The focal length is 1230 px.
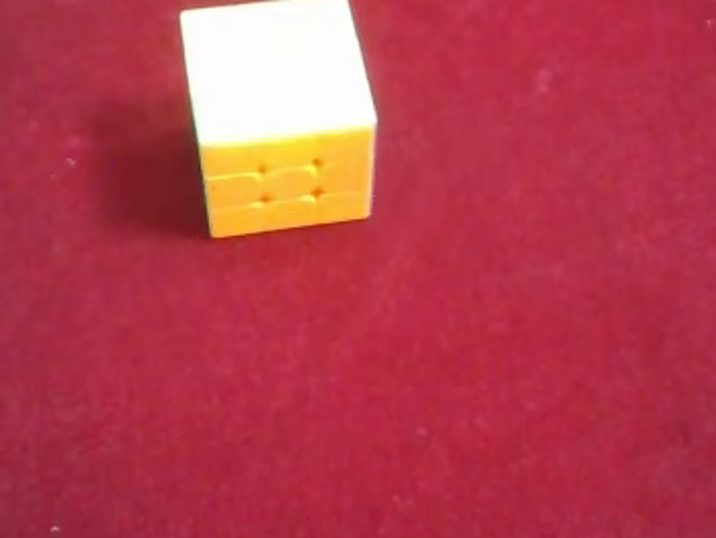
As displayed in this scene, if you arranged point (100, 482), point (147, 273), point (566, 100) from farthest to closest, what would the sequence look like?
point (566, 100)
point (147, 273)
point (100, 482)

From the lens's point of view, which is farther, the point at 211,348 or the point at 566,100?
the point at 566,100

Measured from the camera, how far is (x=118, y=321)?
410mm

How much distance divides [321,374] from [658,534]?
115mm

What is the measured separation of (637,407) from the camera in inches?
15.69

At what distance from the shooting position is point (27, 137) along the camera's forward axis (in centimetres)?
44.8

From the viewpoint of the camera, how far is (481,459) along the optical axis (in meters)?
0.387

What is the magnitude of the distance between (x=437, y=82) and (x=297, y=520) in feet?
0.592

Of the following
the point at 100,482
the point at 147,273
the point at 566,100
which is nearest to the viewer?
the point at 100,482

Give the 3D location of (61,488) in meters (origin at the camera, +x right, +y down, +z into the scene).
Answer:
(-0.089, 0.066, 0.379)

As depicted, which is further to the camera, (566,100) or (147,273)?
(566,100)

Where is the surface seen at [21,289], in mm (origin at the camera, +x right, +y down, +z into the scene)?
(-112, 7, 415)

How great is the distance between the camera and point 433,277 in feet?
1.385

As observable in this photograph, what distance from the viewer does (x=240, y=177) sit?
0.399 meters

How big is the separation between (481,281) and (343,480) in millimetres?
86

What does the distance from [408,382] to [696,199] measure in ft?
0.425

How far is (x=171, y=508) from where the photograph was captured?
377mm

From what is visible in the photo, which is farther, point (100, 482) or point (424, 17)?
point (424, 17)

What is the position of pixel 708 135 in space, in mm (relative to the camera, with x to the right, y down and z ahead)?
(131, -50, 459)

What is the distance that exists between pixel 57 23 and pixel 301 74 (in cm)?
13.0

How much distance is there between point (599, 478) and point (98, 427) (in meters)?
0.156

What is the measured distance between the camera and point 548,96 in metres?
0.467

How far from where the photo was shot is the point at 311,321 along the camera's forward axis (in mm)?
412
